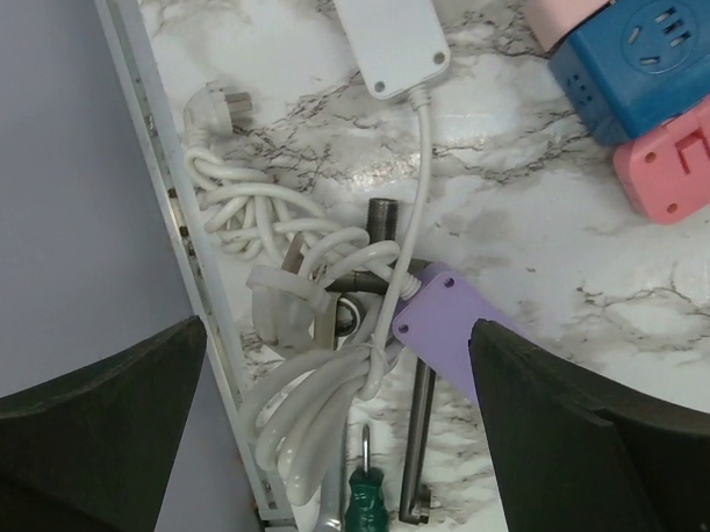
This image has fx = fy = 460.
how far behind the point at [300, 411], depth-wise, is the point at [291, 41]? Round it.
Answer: Approx. 0.13m.
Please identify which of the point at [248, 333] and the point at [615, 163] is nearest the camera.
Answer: The point at [615, 163].
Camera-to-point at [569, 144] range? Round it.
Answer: Approx. 0.27m.
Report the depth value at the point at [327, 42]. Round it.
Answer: Approx. 0.29m.
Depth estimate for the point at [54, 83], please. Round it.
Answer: Approx. 0.31m.
